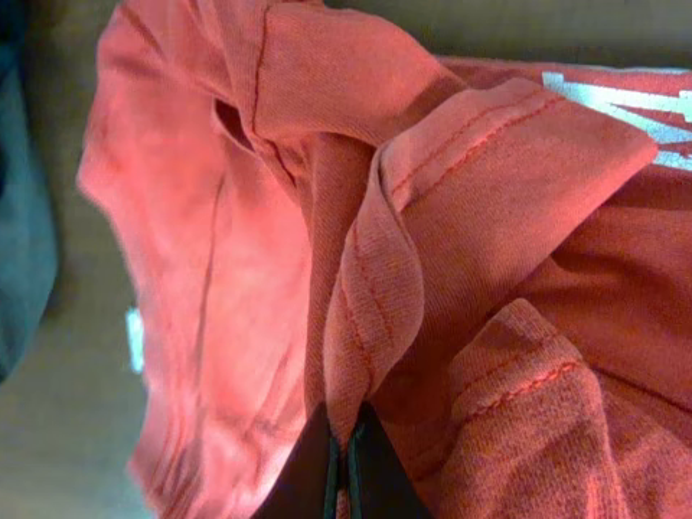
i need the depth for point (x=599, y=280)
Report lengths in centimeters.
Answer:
From the viewpoint of this photo, point (x=599, y=280) is 14.4 cm away.
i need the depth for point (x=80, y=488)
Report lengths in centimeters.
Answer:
From the viewpoint of this photo, point (x=80, y=488) is 30.6 cm away.
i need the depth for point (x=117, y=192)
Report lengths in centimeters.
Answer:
From the viewpoint of this photo, point (x=117, y=192) is 20.6 cm away.
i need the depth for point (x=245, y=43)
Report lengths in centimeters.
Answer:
From the viewpoint of this photo, point (x=245, y=43) is 15.5 cm away.
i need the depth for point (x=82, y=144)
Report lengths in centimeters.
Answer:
From the viewpoint of this photo, point (x=82, y=144) is 22.0 cm away.
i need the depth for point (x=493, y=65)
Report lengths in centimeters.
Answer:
From the viewpoint of this photo, point (x=493, y=65) is 14.3 cm away.
